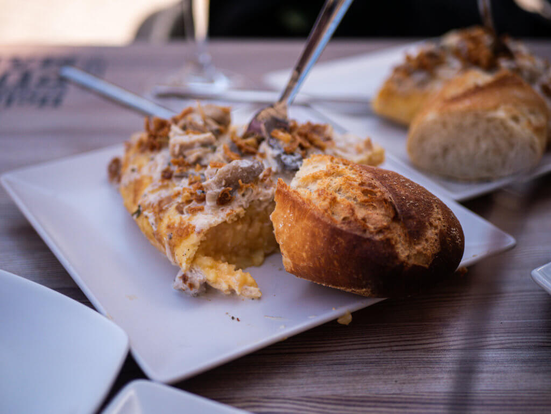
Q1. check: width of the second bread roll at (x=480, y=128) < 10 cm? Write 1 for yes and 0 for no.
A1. 1

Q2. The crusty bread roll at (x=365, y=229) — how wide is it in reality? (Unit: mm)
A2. 62

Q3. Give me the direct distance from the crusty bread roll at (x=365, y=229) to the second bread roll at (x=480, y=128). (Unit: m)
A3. 0.171

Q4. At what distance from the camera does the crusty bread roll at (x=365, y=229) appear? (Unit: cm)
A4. 36.9

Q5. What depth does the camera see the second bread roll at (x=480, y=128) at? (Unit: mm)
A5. 500

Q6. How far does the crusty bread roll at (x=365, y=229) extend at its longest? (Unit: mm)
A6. 95

